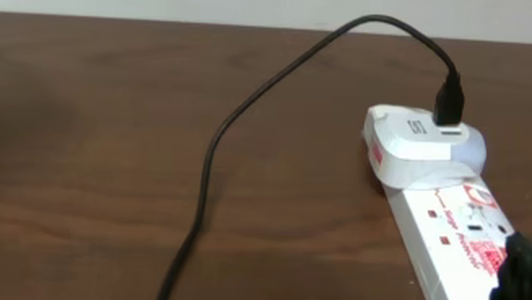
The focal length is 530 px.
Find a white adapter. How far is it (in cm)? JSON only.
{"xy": [427, 157], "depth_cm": 34.0}
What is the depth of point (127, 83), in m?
0.479
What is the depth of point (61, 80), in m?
0.478
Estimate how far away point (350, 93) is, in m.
0.484
